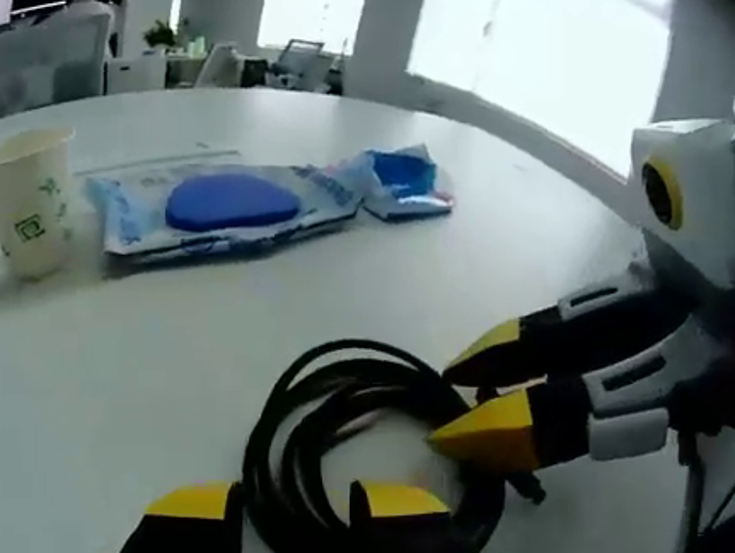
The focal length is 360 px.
Can you tell if the surface at (558, 502) is more than 8 centimetres away from the camera? Reply YES or NO. YES
How far from the camera would you say the surface at (304, 142) is? No need to be exact. Use a full sentence. The surface at (304, 142) lies at roughly 42 centimetres from the camera.
dist the surface at (304, 142) to the surface at (439, 284)? No need to be exact. Use a full sentence. Taking depth into account, the surface at (304, 142) and the surface at (439, 284) are 27 centimetres apart.
Determine whether the surface at (601, 162) is positioned at a distance of less than 350 centimetres from the camera. Reply YES or NO. YES
In this picture, how far from the camera is the surface at (128, 111)? No need to be exact. Use a full sentence. Looking through the camera, the surface at (128, 111) is about 47 centimetres away.
What's the depth to the surface at (439, 284)? No need to be exact. Use a full sentence. Seen from the camera, the surface at (439, 284) lies at a depth of 24 centimetres.
At what distance from the camera does the surface at (196, 229) appear? No need to be exact. Use a full sentence. By my estimate, the surface at (196, 229) is 22 centimetres from the camera.
So how far away from us is the surface at (244, 552) in this picture? No need to be exact. Use a full sentence. The camera sees the surface at (244, 552) at a depth of 9 centimetres.
